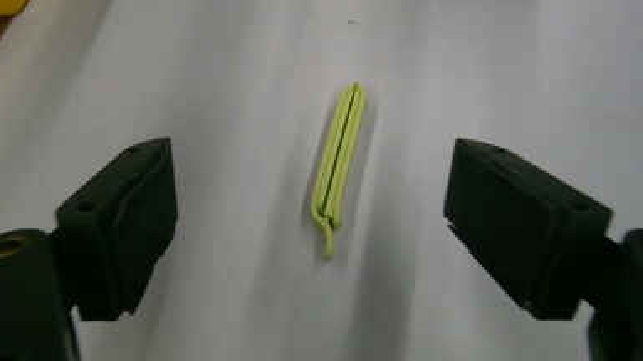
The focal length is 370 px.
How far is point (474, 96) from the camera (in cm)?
14.9
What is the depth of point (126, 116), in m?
0.164
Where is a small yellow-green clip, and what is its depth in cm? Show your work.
Pixel: (338, 163)
Endpoints: (321, 231), (352, 85)
Size in the image = √((352 − 321)² + (231 − 85)²) = 149 px
True size ≈ 6.0 cm
Depth = focal length × true size / size in the image = 370 × 6.0 / 149 = 14.9 cm
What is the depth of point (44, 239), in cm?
6.8
